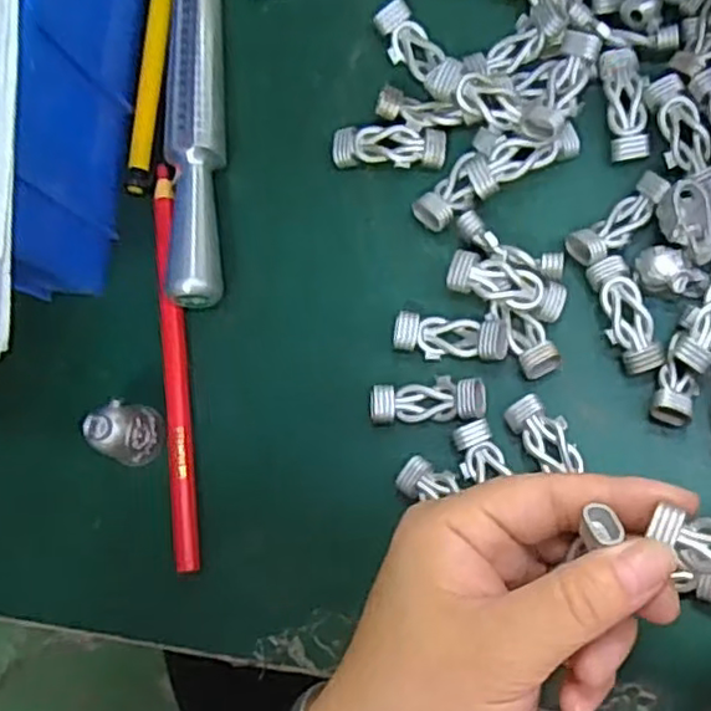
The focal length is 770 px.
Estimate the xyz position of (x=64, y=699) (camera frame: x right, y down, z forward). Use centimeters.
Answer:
(-41.5, 49.6, 111.6)

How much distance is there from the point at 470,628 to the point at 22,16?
240 millimetres

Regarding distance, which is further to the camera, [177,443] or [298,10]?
[298,10]

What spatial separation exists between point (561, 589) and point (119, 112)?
26.8 cm

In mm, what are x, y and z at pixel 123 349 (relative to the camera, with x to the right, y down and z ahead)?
(-97, -1, 344)

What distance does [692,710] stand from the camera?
25.8 cm

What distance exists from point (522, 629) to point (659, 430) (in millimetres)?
123

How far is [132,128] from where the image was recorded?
0.351 metres

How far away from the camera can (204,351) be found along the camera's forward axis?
0.331 m

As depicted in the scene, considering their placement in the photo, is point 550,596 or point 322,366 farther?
point 322,366

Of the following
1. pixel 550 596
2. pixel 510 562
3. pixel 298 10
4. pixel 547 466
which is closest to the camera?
pixel 550 596

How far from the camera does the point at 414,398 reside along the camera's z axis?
0.304 metres

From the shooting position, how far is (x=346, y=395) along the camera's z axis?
12.23 inches

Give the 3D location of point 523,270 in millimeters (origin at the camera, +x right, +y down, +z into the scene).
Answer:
(65, -32, 294)

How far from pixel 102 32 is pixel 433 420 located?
0.203 metres

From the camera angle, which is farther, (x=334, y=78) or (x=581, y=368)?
(x=334, y=78)

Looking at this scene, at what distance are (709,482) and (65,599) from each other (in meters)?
0.263

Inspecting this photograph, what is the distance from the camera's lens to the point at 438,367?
1.000 feet

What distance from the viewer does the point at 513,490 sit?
0.220 m

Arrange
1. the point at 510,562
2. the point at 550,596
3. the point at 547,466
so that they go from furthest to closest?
the point at 547,466 > the point at 510,562 > the point at 550,596

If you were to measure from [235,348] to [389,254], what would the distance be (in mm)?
74

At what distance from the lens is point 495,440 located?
29.3 centimetres

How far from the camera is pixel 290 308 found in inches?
12.78
